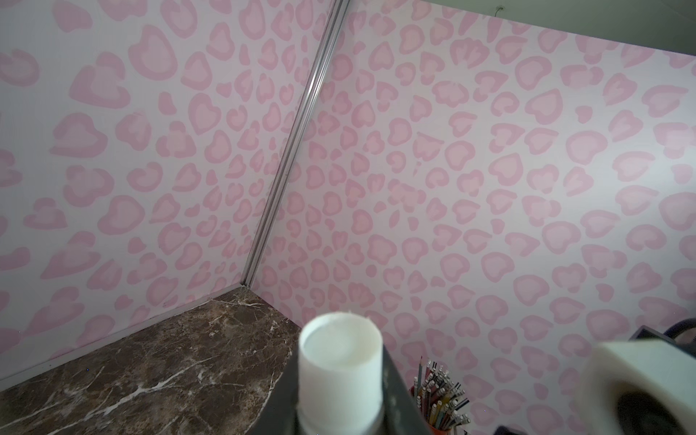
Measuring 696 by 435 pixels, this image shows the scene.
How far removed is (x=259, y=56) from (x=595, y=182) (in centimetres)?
80.7

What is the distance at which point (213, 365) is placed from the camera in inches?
20.69

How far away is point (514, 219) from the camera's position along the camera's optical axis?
60.2cm

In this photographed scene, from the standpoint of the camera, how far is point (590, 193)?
54.8 centimetres

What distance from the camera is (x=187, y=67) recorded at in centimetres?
44.5

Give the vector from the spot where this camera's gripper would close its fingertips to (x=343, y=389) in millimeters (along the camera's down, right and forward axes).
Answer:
(-11, 2, -34)

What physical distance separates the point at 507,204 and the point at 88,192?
0.85m

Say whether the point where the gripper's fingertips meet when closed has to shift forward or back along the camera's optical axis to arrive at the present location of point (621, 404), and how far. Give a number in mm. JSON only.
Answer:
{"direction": "back", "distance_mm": 17}

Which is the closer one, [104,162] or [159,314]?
[104,162]

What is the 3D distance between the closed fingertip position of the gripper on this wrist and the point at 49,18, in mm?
486

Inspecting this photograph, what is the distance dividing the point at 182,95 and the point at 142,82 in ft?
0.21

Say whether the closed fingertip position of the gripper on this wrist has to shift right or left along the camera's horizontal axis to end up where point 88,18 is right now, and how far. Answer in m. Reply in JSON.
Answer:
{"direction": "left", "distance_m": 0.329}

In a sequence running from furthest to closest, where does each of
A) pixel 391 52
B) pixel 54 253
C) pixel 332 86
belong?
pixel 332 86
pixel 391 52
pixel 54 253

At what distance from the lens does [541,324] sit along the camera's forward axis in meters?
0.59

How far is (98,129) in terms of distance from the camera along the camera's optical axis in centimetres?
37.1

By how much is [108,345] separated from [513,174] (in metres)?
0.95

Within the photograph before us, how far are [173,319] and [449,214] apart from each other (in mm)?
735

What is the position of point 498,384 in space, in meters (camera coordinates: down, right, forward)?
(0.401, 0.412, 0.623)

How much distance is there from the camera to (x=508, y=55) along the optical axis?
1.942ft

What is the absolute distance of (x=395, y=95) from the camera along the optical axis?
684mm

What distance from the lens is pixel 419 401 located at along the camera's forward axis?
487 millimetres

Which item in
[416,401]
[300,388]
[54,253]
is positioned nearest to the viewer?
[300,388]

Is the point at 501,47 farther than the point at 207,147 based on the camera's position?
Yes

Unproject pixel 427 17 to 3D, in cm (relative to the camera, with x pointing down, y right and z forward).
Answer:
(-49.4, 23.5, 64.5)

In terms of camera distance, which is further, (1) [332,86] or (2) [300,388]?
(1) [332,86]

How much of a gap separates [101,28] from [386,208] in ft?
2.08

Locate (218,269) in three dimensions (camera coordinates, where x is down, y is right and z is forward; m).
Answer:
(0.146, -0.360, 0.730)
